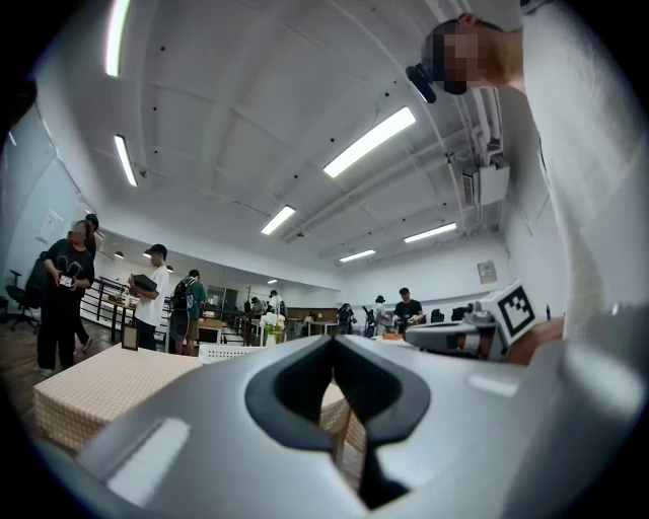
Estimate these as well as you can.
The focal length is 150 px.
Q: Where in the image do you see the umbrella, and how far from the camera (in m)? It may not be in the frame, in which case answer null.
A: null
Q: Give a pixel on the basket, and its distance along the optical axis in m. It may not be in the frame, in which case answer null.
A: (x=228, y=353), 0.5 m
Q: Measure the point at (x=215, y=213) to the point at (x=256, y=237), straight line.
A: They're about 1.3 m apart.
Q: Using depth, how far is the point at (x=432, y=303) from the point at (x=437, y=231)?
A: 2.1 m
